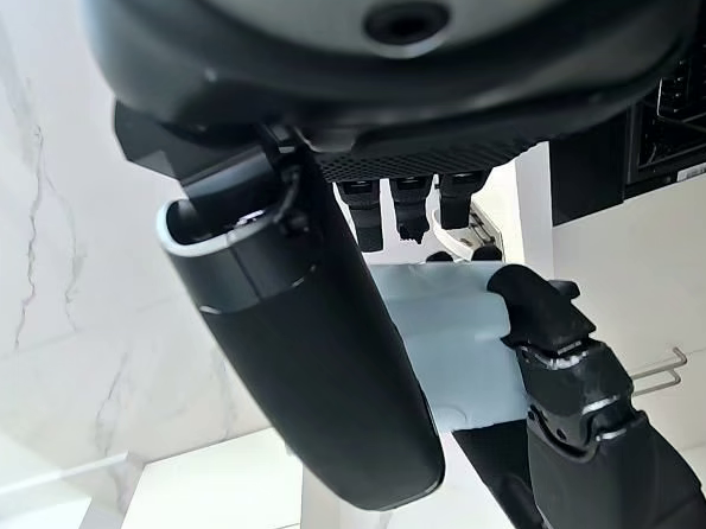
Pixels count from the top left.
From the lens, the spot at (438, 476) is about 10.5 centimeters away.
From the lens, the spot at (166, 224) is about 6.7 centimeters away.
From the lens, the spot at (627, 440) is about 11.9 centimeters away.
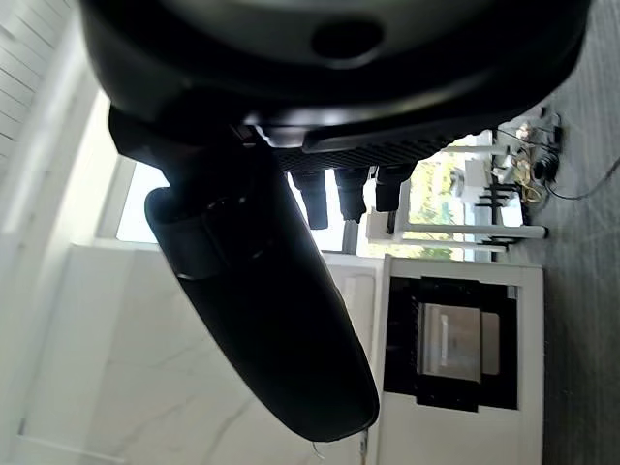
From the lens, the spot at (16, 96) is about 240.1 centimeters away.
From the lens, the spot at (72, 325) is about 217.6 centimeters away.
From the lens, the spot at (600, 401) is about 98.0 centimeters away.
